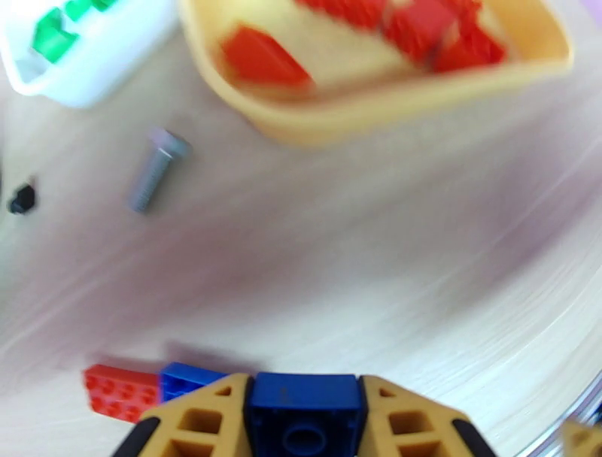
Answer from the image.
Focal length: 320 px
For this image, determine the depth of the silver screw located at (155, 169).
Roughly 16.0 cm
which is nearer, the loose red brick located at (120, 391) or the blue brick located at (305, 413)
The blue brick
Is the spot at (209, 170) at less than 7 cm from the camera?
No
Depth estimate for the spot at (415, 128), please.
Roughly 17.7 cm
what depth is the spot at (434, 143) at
Roughly 17.6 cm
